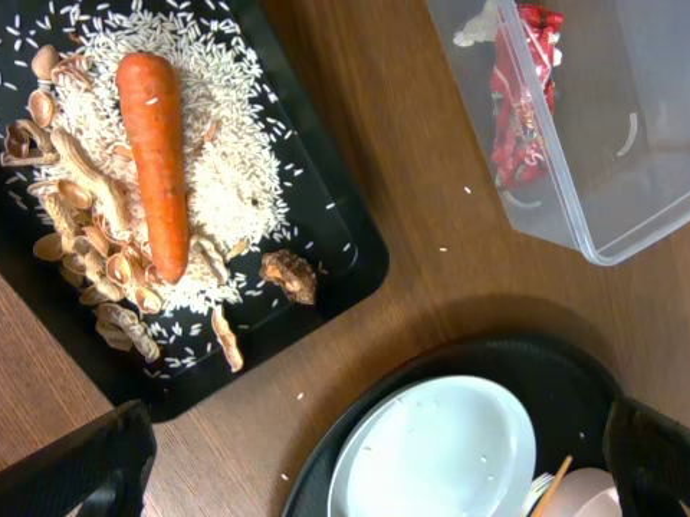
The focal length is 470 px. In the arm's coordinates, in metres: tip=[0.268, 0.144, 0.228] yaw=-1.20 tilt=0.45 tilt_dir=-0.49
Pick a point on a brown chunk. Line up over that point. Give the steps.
Brown chunk: at (288, 272)
Where the gripper would land: (261, 254)
Gap right in the picture ≈ 0.015 m
Gap up in the picture ≈ -0.010 m
Picture right, in the arm's axes = (cos(yaw), sin(yaw)) = (cos(-1.20), sin(-1.20)) = (0.362, -0.932)
Picture up, in the arm's axes = (-sin(yaw), cos(yaw)) = (0.932, 0.362)
Move = gap right × picture right + gap up × picture up = 0.015 × (0.362, -0.932) + (-0.010) × (0.932, 0.362) = (-0.004, -0.018) m
Goal = tip + move = (0.268, 0.144) + (-0.004, -0.018) = (0.264, 0.126) m
Distance to move = √((-0.004)² + (-0.018)²) = 0.018 m
Lined up to begin with (within 0.02 m)? 0.018 < 0.02, so yes
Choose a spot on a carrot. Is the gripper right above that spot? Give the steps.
Carrot: at (147, 76)
Where the gripper would land: (261, 254)
Gap right in the picture ≈ -0.060 m
Gap up in the picture ≈ 0.104 m
Picture right, in the arm's axes = (cos(yaw), sin(yaw)) = (cos(-1.20), sin(-1.20)) = (0.362, -0.932)
Picture up, in the arm's axes = (-sin(yaw), cos(yaw)) = (0.932, 0.362)
Move = gap right × picture right + gap up × picture up = -0.060 × (0.362, -0.932) + 0.104 × (0.932, 0.362) = (0.075, 0.094) m
Goal = tip + move = (0.268, 0.144) + (0.075, 0.094) = (0.343, 0.238) m
Distance to move = √(0.075² + 0.094²) = 0.120 m
Lined up (within 0.02 m)? 0.120 ≥ 0.02, so no
